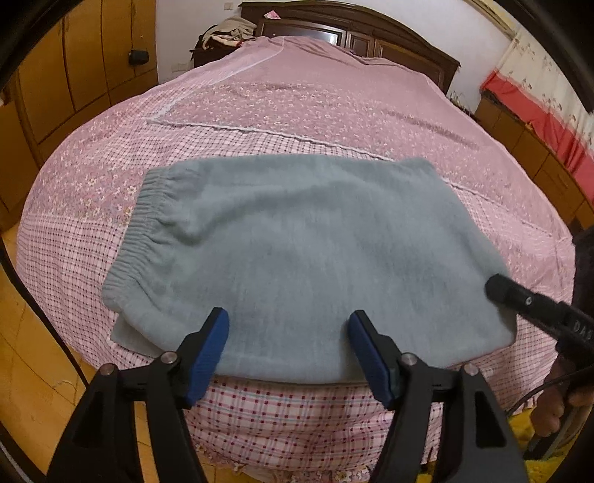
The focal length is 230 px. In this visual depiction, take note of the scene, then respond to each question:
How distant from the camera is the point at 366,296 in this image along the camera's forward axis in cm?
12.9

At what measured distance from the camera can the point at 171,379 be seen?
0.065 metres

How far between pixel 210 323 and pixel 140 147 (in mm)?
238

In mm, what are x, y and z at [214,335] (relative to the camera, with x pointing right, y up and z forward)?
(-32, -36, 92)

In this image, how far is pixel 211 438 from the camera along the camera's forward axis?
0.104 meters

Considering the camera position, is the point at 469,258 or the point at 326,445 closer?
the point at 326,445

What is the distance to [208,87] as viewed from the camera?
31.9 centimetres

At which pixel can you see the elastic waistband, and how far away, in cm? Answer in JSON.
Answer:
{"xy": [141, 223], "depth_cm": 13.7}

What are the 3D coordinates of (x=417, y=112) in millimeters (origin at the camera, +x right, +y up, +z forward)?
(328, 351, 419)

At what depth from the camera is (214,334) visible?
0.302 feet

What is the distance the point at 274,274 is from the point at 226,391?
74mm

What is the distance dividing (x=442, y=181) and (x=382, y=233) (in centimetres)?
13.5

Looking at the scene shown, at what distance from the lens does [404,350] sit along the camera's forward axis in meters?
0.113

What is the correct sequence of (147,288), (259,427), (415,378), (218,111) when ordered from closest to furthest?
(415,378) → (259,427) → (147,288) → (218,111)

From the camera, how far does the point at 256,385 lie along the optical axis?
10.6 centimetres

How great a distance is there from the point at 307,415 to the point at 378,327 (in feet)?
0.213

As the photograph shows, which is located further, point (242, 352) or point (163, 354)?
point (242, 352)

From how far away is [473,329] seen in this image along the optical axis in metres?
0.118

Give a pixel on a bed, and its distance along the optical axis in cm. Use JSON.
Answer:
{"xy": [334, 100], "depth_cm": 34.7}
